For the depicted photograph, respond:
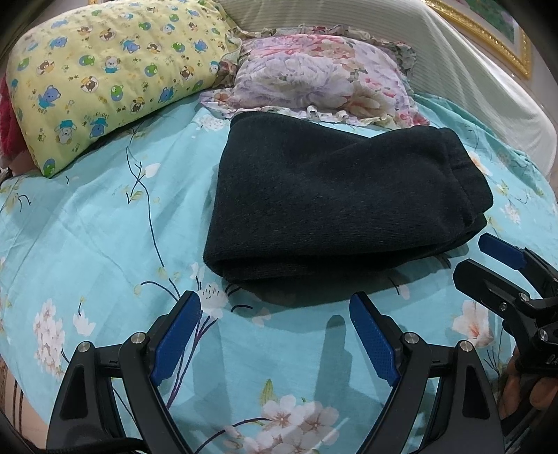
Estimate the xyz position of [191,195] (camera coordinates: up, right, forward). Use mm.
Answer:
(39, -80, 197)

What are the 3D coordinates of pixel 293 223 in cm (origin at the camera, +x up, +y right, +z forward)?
(0.6, 0.9, 10.9)

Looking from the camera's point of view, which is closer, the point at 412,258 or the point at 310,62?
the point at 412,258

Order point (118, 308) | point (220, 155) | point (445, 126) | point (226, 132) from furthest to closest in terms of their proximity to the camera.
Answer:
point (445, 126) > point (226, 132) > point (220, 155) > point (118, 308)

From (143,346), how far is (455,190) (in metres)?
0.23

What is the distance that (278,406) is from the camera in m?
0.09

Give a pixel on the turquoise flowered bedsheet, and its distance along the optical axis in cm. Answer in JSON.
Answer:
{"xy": [104, 238], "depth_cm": 15.7}

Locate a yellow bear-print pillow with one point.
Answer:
(104, 66)

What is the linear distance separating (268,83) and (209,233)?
347mm

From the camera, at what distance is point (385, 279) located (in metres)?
0.15

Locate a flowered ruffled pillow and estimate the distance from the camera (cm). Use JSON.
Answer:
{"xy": [321, 73], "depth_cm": 30.9}

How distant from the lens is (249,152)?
14.3 cm

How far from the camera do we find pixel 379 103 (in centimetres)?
32.0

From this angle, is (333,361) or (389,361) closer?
(389,361)

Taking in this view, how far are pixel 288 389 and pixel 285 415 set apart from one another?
0.054 feet

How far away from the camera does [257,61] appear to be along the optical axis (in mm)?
324

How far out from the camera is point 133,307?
0.12 meters

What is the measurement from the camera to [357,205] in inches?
4.57

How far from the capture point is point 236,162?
0.448ft

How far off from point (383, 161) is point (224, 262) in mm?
135
